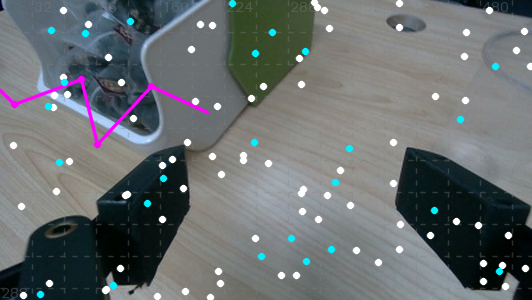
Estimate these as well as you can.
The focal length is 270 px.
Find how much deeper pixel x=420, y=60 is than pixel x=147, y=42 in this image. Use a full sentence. The distance from the camera to pixel x=420, y=60 minus the distance to pixel x=147, y=42 comes out to 6.8 inches.
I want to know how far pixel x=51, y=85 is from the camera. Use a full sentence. The estimated depth of pixel x=51, y=85 from the camera is 8.2 inches.
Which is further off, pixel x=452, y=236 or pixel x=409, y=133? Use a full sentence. Of pixel x=452, y=236 and pixel x=409, y=133, the one farther from the camera is pixel x=409, y=133.
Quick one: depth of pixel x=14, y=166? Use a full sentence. The z-distance from the camera to pixel x=14, y=166 is 9.1 inches.
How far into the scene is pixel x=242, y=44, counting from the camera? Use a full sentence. Along the camera's viewing axis, pixel x=242, y=44 is 8.0 inches out.
